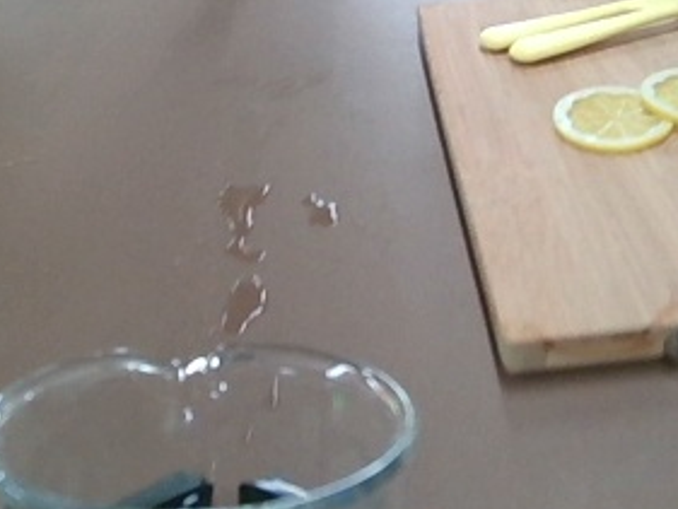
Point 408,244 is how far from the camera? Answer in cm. Roughly 44.3 centimeters.
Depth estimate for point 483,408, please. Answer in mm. About 358 millimeters from the camera.
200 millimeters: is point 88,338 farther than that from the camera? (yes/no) yes
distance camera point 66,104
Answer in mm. I'd estimate 618 millimeters.
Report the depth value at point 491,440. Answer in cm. Close to 34.7 centimeters.
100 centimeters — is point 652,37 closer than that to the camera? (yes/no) yes
